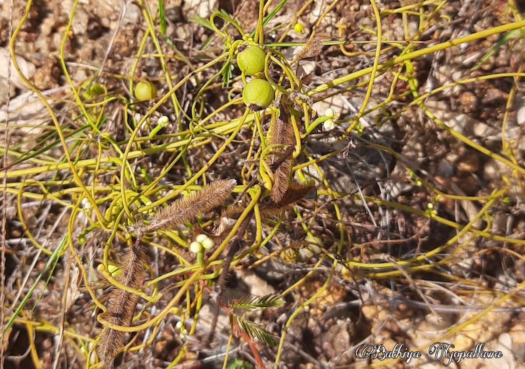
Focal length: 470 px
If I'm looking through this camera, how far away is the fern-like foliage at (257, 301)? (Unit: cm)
The depth is 13.4 cm.

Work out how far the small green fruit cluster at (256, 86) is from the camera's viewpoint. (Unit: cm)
Around 10.7 cm.

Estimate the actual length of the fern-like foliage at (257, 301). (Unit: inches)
I make the fern-like foliage at (257, 301) about 0.6 in.

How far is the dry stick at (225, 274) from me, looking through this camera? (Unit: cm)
Maybe 10.4 cm.

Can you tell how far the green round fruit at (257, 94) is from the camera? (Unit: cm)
I'd estimate 10.6 cm.

